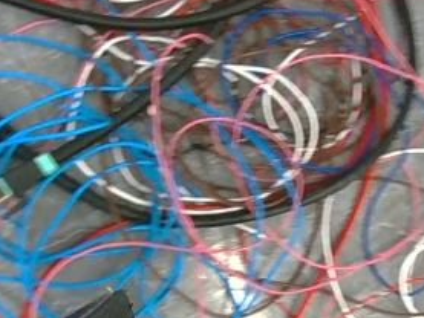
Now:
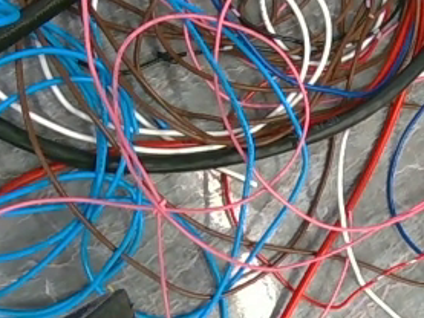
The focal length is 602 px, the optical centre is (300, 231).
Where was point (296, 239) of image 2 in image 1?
[294, 278]
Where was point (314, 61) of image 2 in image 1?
[305, 148]
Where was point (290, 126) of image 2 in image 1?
[287, 193]
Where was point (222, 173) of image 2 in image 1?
[239, 228]
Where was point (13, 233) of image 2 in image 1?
[92, 270]
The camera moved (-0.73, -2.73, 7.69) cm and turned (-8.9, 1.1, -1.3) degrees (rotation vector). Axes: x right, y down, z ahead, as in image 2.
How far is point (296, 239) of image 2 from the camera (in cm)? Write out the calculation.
Match in image 1: (294, 278)
Lens distortion: small
With the camera's turn undone = (294, 278) rotated by (8.9, -1.1, 1.3) degrees = (282, 184)
Disparity in y = 184 - 239 = -55 px
Pixels from centre = 184 - 231 = -47 px
Depth = (focal length * move down - pixels from centre * move ahead) / disparity = (602 * (-2.73) - (-47) * 7.69) / (-55) = (-1643.46 - (-361.43)) / (-55) = -1282.03 / (-55) = 23.3 cm
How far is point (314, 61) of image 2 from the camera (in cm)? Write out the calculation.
Match in image 1: (305, 148)
Lens distortion: small
With the camera's turn undone = (305, 148) rotated by (8.9, -1.1, 1.3) degrees = (296, 50)
Disparity in x = 296 - 314 = -18 px
Pixels from centre = 296 - 300 = -4 px
Depth = (focal length * move right - pixels from centre * move ahead) / disparity = (602 * (-0.73) - (-4) * 7.69) / (-18) = (-439.46 - (-30.76)) / (-18) = -408.7 / (-18) = 22.7 cm
